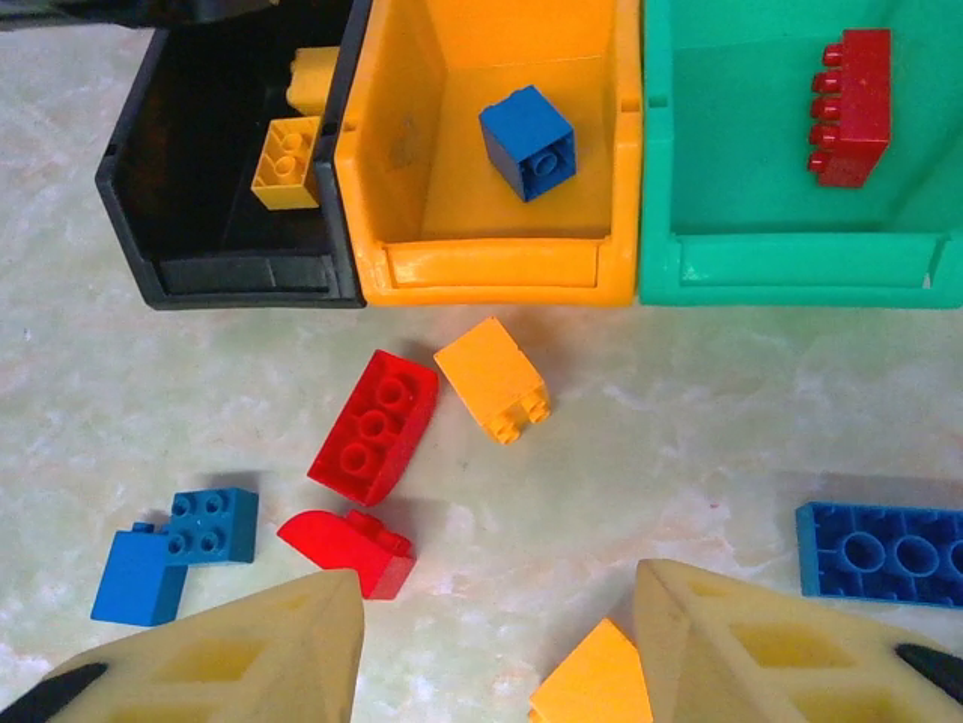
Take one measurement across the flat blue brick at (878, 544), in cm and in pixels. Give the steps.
Physical size ≈ 3.2 cm
Edge pixels: (876, 601), (881, 506)
Size in the image = √((881 - 876)² + (601 - 506)²) = 95 px
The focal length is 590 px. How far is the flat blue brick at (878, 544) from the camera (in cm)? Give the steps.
Distance = focal length · physical size / size in the image = 590 · 3.2 / 95 = 19.9 cm
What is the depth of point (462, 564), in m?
0.247
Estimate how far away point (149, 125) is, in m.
0.285
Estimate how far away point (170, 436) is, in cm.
30.0
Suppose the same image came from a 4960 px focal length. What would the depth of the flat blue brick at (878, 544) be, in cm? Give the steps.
Distance = focal length · physical size / size in the image = 4960 · 3.2 / 95 = 167.1 cm
